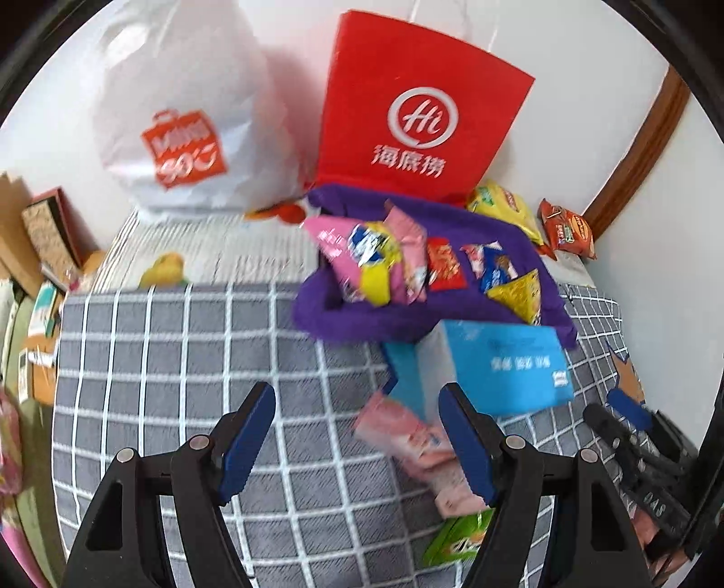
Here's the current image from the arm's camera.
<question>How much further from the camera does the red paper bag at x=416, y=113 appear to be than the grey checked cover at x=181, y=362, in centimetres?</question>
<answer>Depth difference is 4.9 centimeters.</answer>
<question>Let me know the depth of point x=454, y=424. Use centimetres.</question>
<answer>Point x=454, y=424 sits about 9.2 centimeters away.</answer>
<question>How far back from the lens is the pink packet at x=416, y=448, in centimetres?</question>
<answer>That's 18.8 centimeters.</answer>
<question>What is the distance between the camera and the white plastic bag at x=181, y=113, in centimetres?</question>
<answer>That's 17.5 centimeters.</answer>
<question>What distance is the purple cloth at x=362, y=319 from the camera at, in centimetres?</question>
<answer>About 23.1 centimeters from the camera.</answer>
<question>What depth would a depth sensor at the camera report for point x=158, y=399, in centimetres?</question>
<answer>18.7 centimeters from the camera.</answer>
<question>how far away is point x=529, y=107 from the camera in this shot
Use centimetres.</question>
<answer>Close to 31.5 centimeters.</answer>
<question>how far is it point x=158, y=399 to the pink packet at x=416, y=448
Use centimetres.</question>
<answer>The distance is about 21.7 centimeters.</answer>
